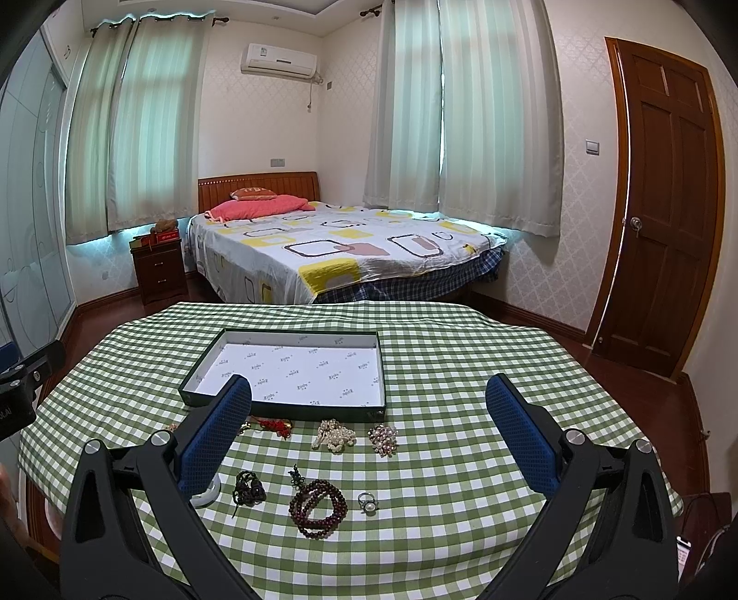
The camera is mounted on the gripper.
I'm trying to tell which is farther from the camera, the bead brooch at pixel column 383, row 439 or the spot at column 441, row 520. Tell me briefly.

Probably the bead brooch at pixel column 383, row 439.

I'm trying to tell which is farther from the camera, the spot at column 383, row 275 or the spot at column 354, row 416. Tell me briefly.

Probably the spot at column 383, row 275.

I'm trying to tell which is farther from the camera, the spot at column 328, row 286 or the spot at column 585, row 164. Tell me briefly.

Probably the spot at column 585, row 164.

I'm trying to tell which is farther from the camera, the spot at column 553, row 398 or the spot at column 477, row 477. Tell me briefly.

Probably the spot at column 553, row 398.

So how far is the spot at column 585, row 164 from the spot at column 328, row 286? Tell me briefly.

It's about 1610 mm.

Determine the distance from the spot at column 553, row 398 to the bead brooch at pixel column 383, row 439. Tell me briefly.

318 mm

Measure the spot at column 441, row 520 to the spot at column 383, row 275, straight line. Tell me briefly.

It comes to 856 mm.

